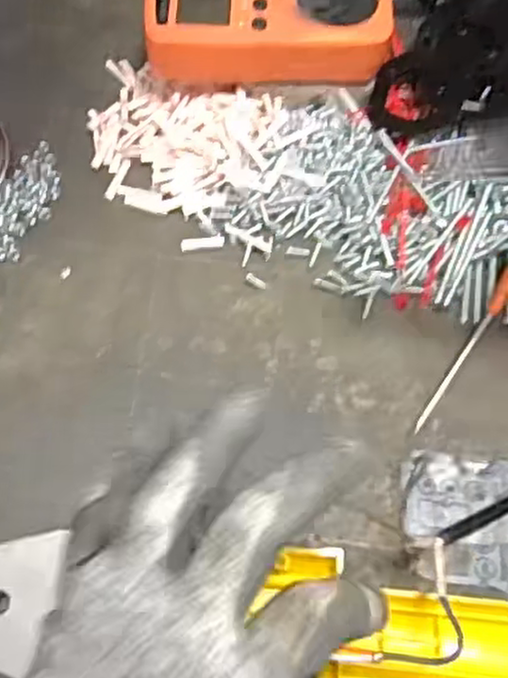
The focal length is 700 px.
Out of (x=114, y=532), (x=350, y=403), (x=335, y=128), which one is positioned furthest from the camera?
(x=335, y=128)

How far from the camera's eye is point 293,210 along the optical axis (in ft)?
1.271

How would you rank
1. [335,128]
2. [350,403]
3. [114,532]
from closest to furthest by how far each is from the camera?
[114,532]
[350,403]
[335,128]

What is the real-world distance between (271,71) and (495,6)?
163mm

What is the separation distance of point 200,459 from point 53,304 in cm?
17.9

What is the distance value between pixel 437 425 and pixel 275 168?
6.23 inches

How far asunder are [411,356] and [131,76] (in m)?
0.230

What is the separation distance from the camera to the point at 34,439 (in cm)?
33.8

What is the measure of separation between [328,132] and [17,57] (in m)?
0.200

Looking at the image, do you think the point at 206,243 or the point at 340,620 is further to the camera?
the point at 206,243

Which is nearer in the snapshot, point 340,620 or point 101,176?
point 340,620

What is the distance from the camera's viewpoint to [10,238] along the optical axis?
0.372 metres

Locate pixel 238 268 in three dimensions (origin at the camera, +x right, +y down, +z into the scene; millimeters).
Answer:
(-9, -39, 376)

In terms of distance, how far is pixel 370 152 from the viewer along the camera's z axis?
0.394m

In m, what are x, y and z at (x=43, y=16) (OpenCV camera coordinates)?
(-0.136, -0.210, 0.426)

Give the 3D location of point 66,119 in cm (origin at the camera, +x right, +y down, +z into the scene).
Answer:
(-11.2, -13.2, 39.9)

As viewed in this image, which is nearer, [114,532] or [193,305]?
[114,532]

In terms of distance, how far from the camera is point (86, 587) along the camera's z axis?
214mm

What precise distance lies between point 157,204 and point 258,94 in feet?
0.279

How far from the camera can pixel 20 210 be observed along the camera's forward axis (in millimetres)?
377

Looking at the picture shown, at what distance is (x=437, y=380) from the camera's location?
365mm

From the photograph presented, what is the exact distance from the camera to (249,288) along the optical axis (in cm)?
37.4

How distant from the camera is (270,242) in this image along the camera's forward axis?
1.250ft
